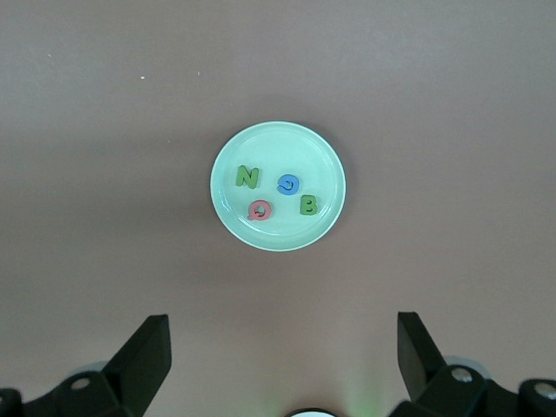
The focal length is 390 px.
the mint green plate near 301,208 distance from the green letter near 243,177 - 10 centimetres
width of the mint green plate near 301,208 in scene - 20 centimetres
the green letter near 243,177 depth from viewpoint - 58 centimetres
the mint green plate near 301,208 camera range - 59 centimetres
